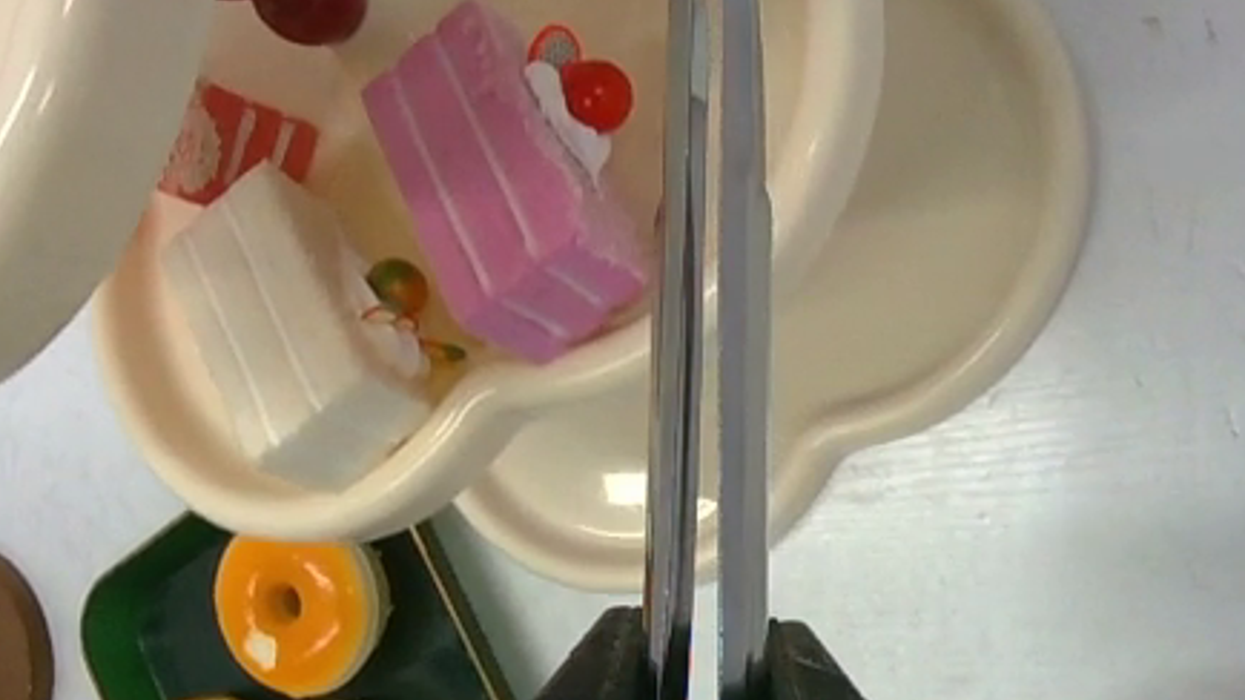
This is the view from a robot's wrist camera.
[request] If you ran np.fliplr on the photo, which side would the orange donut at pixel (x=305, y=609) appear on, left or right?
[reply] right
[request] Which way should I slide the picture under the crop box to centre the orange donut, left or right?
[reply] right
